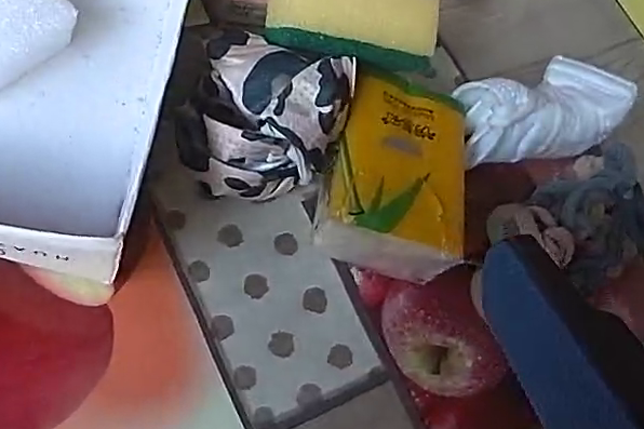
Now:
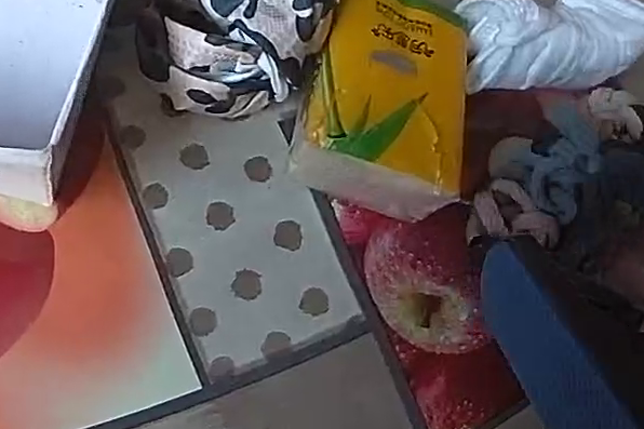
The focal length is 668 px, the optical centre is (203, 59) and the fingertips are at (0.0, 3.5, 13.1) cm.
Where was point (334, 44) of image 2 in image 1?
[350, 133]
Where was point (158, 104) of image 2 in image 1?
[195, 189]
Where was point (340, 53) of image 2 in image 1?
[356, 140]
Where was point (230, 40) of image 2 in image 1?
[263, 135]
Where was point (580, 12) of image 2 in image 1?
[564, 90]
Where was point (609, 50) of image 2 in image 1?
[591, 122]
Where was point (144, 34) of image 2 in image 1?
[182, 128]
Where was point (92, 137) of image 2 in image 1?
[141, 222]
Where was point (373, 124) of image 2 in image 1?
[386, 201]
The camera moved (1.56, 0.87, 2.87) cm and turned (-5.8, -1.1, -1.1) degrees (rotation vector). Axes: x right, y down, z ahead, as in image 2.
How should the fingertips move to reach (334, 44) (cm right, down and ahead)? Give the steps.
Match in image 1: (350, 133)
Lens distortion: small
Corrected for the turn = (350, 133) rotated by (5.8, 1.1, 1.1) degrees = (362, 68)
Shift in x = 362 - 334 = 28 px
Pixels from centre = 362 - 203 = 159 px
Depth = (focal length * move right - pixels from centre * move ahead) / shift = (668 * 1.56 - 159 * 2.87) / 28 = (1042.08 - 456.33) / 28 = 585.75 / 28 = 20.9 cm
Right of the camera = (x - centre x) * depth / focal length = (334 - 203) * 20.9 / 668 = 4.1 cm
Down from the camera = (y - centre y) * depth / focal length = (44 - 59) * 20.9 / 668 = -0.5 cm
From the fingertips = (right, down, depth) - fingertips = (4.1, -0.5, 20.9) - (0.0, 3.5, 13.1) = (4.1, -4.0, 7.8) cm
Is that point where the fingertips would close? no
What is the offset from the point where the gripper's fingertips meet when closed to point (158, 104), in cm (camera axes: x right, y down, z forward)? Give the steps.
Match in image 1: (195, 189)
Lens distortion: small
Corrected for the turn = (195, 189) rotated by (5.8, 1.1, 1.1) degrees = (206, 120)
Shift in x = 206 - 158 = 48 px
Pixels from centre = 206 - 203 = 3 px
Depth = (focal length * move right - pixels from centre * move ahead) / shift = (668 * 1.56 - 3 * 2.87) / 48 = (1042.08 - 8.61) / 48 = 1033.47 / 48 = 21.5 cm
Right of the camera = (x - centre x) * depth / focal length = (158 - 203) * 21.5 / 668 = -1.4 cm
Down from the camera = (y - centre y) * depth / focal length = (104 - 59) * 21.5 / 668 = 1.4 cm
From the fingertips = (right, down, depth) - fingertips = (-1.4, 1.4, 21.5) - (0.0, 3.5, 13.1) = (-1.4, -2.1, 8.4) cm
Is that point where the fingertips would close? no
